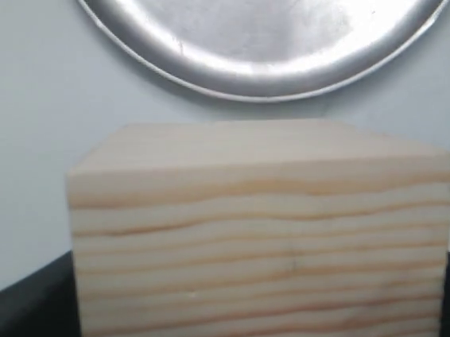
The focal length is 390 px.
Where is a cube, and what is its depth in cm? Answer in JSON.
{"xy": [262, 238], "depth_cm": 7.2}
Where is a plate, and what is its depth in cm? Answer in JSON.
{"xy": [262, 47], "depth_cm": 24.7}
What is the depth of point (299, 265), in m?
0.075
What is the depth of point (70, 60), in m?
0.248
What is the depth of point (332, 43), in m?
0.246
